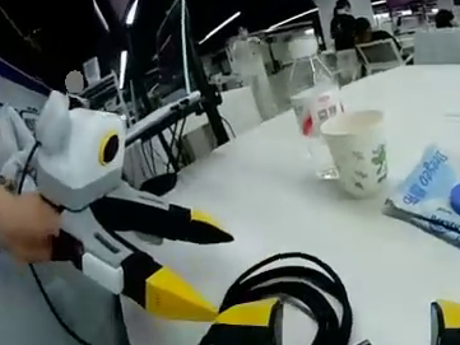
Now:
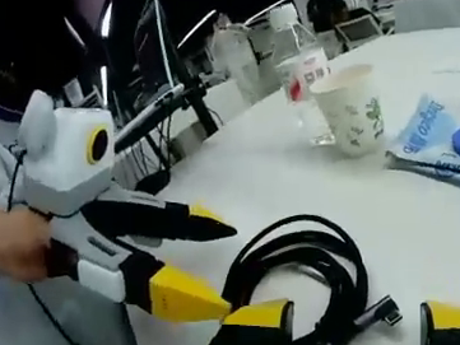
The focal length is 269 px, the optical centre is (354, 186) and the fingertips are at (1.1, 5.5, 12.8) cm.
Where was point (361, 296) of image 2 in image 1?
[344, 335]
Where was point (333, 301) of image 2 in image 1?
[318, 336]
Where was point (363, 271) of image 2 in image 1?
[349, 313]
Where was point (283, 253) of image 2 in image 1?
[276, 284]
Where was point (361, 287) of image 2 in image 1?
[345, 327]
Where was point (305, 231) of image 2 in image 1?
[297, 266]
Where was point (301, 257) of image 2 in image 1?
[291, 290]
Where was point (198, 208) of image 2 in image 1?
[199, 213]
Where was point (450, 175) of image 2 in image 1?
[443, 231]
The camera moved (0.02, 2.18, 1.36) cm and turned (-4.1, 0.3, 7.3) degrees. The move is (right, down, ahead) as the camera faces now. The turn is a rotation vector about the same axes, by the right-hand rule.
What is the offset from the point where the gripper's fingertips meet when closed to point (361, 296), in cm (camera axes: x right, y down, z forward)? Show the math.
Same point in image 1: (344, 335)
Lens distortion: too large to triangulate
Depth ≈ 14.1 cm
Right of the camera ≈ 0.4 cm
Down from the camera ≈ 6.1 cm
From the fingertips = (right, down, depth) − fingertips = (0.4, 6.1, 14.1) − (1.1, 5.5, 12.8) = (-0.7, 0.6, 1.3) cm
Between the fingers? maybe
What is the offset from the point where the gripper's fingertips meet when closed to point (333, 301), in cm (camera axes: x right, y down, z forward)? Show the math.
Same point in image 1: (318, 336)
Lens distortion: too large to triangulate
Depth ≈ 14.4 cm
Right of the camera ≈ -1.2 cm
Down from the camera ≈ 6.6 cm
From the fingertips = (right, down, depth) − fingertips = (-1.2, 6.6, 14.4) − (1.1, 5.5, 12.8) = (-2.3, 1.1, 1.6) cm
Between the fingers? no
